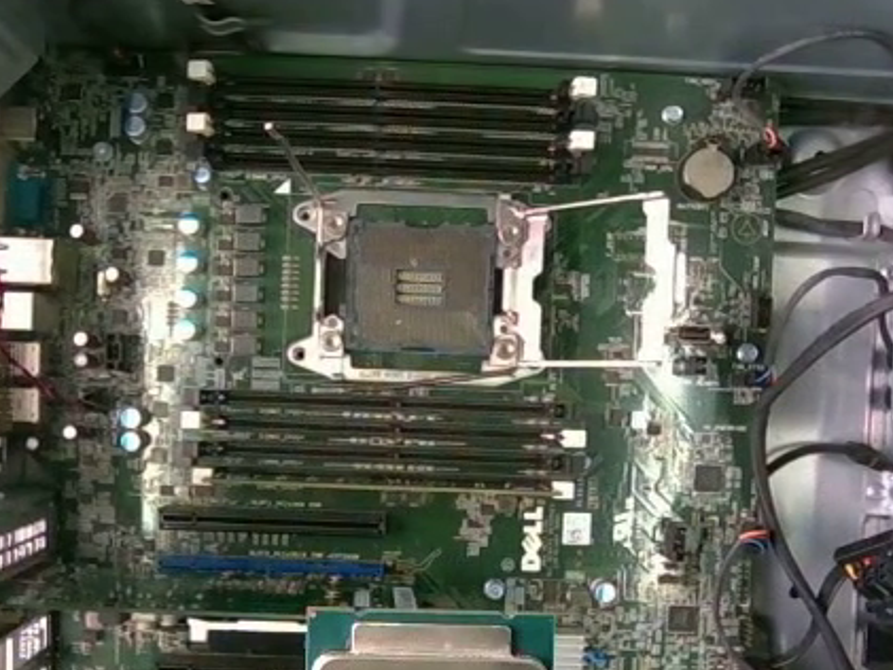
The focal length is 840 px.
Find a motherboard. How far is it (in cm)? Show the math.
Pixel: (404, 338)
Edges: (19, 420), (742, 429)
Size in the image = sqrt((742 - 19)^2 + (429 - 420)^2) = 723 px
Physical size ≈ 28.9 cm
Depth = focal length * physical size / size in the image = 840 * 28.9 / 723 = 33.6 cm
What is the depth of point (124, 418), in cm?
33.2
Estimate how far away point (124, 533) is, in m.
0.342
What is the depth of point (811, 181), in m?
0.348
